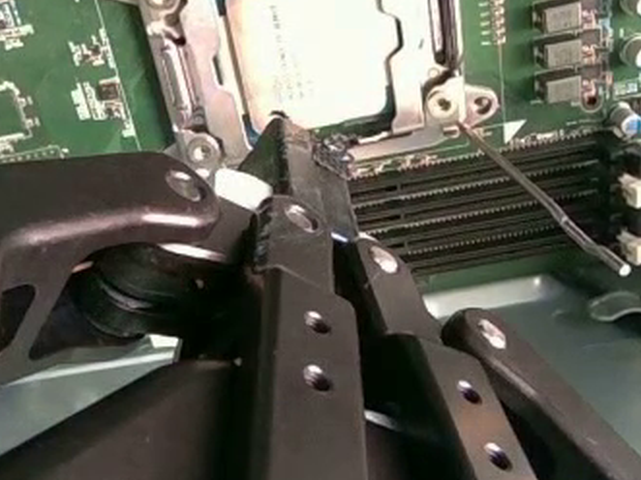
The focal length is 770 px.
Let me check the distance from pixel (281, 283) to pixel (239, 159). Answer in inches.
Roughly 4.9in
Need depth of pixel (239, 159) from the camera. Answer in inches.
Roughly 8.7in
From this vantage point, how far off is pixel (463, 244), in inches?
Roughly 9.9in
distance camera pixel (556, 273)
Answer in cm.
Roughly 26.1cm
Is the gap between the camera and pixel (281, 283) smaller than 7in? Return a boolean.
True
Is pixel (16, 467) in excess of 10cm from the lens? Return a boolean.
False
